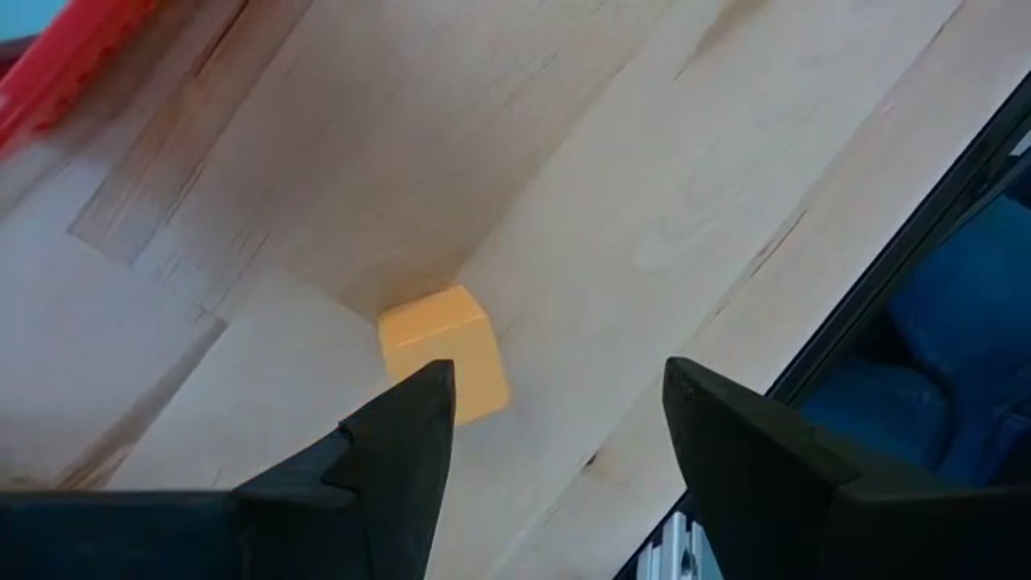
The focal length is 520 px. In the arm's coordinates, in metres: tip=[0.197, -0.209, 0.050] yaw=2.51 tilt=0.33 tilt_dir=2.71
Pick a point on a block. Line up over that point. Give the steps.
Block: pixel (435, 329)
Going straight down, the gripper lands at: (487, 299)
Error right in the image: about -0.022 m
Error up in the image: about 0.003 m
Image right, in the arm's axes = (cos(yaw), sin(yaw)) = (cos(2.51), sin(2.51)) = (-0.807, 0.590)
Image up, in the arm's axes = (-sin(yaw), cos(yaw)) = (-0.590, -0.807)
Move = error right * image right + error up * image up = -0.022 * (-0.807, 0.590) + 0.003 * (-0.590, -0.807) = (0.016, -0.015) m
New position = tip + move = (0.197, -0.209) + (0.016, -0.015) = (0.213, -0.224) m
Length of the move = sqrt(0.016^2 + (-0.015)^2) = 0.022 m
Lined up to begin with (within 0.02 m)? 0.022 >= 0.02, so no
